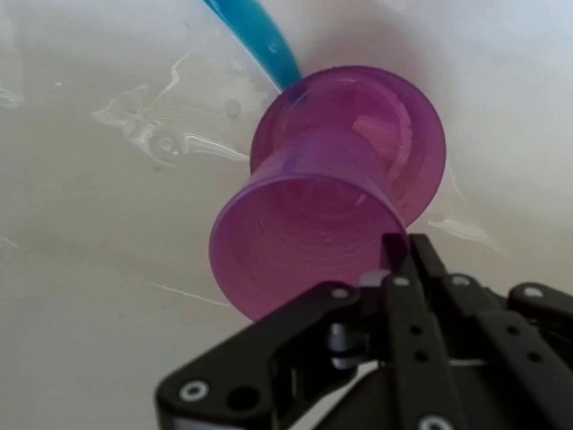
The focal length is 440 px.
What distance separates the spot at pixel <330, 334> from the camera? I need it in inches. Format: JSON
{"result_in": 4.6}
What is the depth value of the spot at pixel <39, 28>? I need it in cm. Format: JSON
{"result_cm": 28.6}
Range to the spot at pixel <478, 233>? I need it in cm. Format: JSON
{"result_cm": 33.6}
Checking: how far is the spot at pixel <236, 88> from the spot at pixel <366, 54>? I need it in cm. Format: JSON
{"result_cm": 8.8}
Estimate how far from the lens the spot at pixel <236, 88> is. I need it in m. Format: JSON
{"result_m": 0.296}
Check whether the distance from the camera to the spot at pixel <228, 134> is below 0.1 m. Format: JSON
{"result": false}
